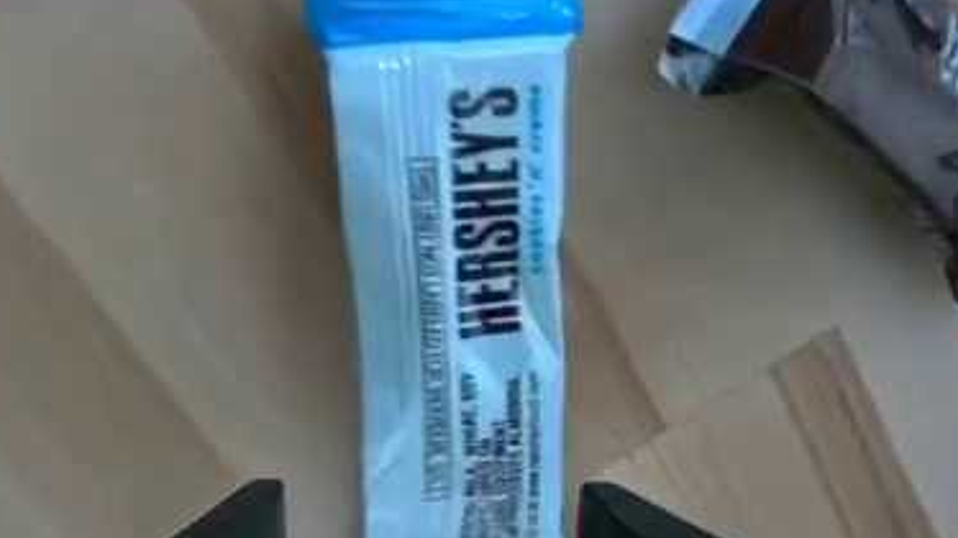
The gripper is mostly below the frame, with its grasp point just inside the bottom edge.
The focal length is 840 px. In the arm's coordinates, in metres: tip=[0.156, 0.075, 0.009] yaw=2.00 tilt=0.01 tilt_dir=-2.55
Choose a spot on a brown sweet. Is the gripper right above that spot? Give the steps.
Brown sweet: at (915, 108)
Spot straight below the gripper: (452, 511)
Gap right in the image ≈ 0.055 m
Gap up in the image ≈ 0.053 m
Image right, in the arm's axes = (cos(yaw), sin(yaw)) = (cos(2.00), sin(2.00)) = (-0.416, 0.909)
Image up, in the arm's axes = (-sin(yaw), cos(yaw)) = (-0.909, -0.416)
Move = gap right × image right + gap up × image up = 0.055 × (-0.416, 0.909) + 0.053 × (-0.909, -0.416) = (-0.071, 0.028) m
Goal = tip + move = (0.156, 0.075) + (-0.071, 0.028) = (0.085, 0.103) m
Length of the move = √((-0.071)² + 0.028²) = 0.076 m
Lined up (within 0.02 m)? 0.076 ≥ 0.02, so no
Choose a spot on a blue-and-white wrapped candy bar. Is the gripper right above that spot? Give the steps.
Blue-and-white wrapped candy bar: at (454, 316)
Spot straight below the gripper: (452, 511)
Gap right in the image ≈ -0.001 m
Gap up in the image ≈ 0.028 m
Image right, in the arm's axes = (cos(yaw), sin(yaw)) = (cos(2.00), sin(2.00)) = (-0.416, 0.909)
Image up, in the arm's axes = (-sin(yaw), cos(yaw)) = (-0.909, -0.416)
Move = gap right × image right + gap up × image up = -0.001 × (-0.416, 0.909) + 0.028 × (-0.909, -0.416) = (-0.025, -0.013) m
Goal = tip + move = (0.156, 0.075) + (-0.025, -0.013) = (0.131, 0.062) m
Length of the move = √((-0.025)² + (-0.013)²) = 0.028 m
Lined up (within 0.02 m)? 0.028 ≥ 0.02, so no
